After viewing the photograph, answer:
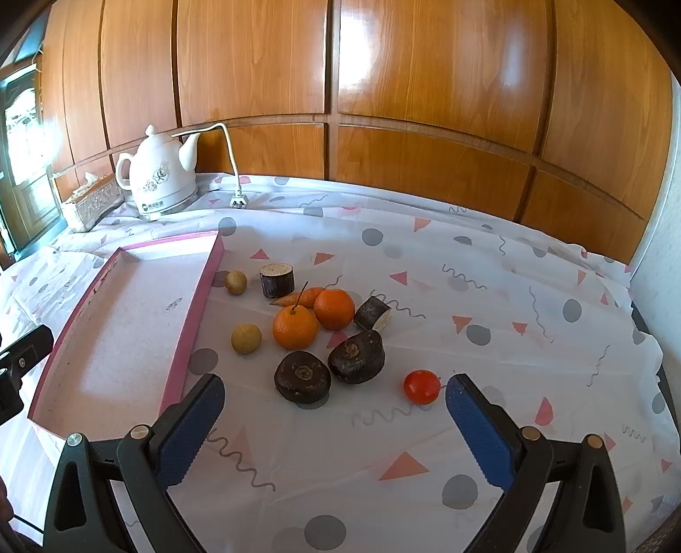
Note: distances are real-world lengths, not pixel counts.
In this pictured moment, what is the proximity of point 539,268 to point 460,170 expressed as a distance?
0.727 feet

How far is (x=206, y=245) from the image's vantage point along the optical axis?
345 millimetres

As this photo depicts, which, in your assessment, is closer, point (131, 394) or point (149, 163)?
point (131, 394)

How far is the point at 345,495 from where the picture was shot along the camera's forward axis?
138mm

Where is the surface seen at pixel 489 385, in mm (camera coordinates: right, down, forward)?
(143, 101, 214)

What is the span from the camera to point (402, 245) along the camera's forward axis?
0.381 m

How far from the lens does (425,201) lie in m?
0.472

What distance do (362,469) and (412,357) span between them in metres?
0.116

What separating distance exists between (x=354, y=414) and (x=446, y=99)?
0.477 m

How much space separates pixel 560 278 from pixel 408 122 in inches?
14.62

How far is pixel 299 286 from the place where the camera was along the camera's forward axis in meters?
0.310

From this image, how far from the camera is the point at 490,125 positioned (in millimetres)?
364

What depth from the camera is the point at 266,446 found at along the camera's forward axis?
0.538 ft

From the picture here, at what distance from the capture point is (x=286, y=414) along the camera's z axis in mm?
188

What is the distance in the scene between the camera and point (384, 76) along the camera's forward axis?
0.365 m

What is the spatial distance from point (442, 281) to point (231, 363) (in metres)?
0.267

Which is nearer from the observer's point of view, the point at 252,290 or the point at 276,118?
the point at 252,290

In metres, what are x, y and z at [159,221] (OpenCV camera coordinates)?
(-0.361, -0.118, 0.446)

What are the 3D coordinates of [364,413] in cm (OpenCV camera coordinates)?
(2.0, 10.8, 19.3)

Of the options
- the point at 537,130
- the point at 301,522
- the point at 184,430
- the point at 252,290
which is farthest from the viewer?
the point at 537,130

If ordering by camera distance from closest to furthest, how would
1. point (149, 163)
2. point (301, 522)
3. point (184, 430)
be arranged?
point (184, 430) < point (301, 522) < point (149, 163)

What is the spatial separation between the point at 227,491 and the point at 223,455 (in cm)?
2.9

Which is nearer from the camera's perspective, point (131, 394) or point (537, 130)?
point (131, 394)
